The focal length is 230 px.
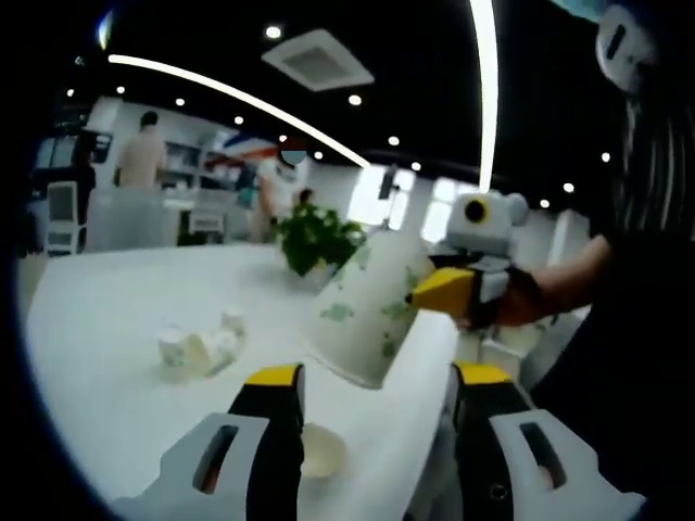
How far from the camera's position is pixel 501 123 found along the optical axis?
2435 mm

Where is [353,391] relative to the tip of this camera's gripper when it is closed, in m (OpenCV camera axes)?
(-0.033, 0.186, 0.271)

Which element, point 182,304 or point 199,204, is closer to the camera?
point 182,304

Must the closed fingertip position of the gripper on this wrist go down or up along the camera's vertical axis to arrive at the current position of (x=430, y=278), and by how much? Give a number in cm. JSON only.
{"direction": "up", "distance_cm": 4.4}

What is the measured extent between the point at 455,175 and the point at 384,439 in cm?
560.3

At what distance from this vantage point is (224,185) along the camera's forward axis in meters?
4.181

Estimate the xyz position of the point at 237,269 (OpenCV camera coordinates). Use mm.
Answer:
(-538, 10, 812)

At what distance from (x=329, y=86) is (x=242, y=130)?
351.3cm

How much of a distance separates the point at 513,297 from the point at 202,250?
46.33 inches

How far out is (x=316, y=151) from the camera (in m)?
5.704

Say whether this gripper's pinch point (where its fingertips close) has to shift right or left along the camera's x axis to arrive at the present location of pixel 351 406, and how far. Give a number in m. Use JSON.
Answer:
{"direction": "left", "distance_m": 0.034}

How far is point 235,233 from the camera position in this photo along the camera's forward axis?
7.625 ft

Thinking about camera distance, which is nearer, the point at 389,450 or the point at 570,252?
the point at 389,450

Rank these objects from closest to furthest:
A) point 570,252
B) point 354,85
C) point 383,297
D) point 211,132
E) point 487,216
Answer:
point 383,297
point 487,216
point 354,85
point 570,252
point 211,132

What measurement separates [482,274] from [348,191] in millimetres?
5862

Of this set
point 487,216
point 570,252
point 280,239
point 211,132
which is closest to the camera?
point 487,216

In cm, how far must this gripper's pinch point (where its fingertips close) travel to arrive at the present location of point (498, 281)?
11.3

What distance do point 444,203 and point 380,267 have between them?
5.397 metres

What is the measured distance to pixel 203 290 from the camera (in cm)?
56.0

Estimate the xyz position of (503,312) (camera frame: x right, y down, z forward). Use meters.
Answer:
(0.148, 0.051, 0.228)

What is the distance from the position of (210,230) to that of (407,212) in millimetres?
4243

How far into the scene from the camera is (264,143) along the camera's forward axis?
15.780 ft

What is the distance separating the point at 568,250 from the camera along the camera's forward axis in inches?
129.03

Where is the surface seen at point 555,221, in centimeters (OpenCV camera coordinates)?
(415.9, -102.5, 396.6)

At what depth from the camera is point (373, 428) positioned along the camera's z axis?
314mm

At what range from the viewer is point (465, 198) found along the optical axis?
0.221 m

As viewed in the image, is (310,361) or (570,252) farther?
(570,252)
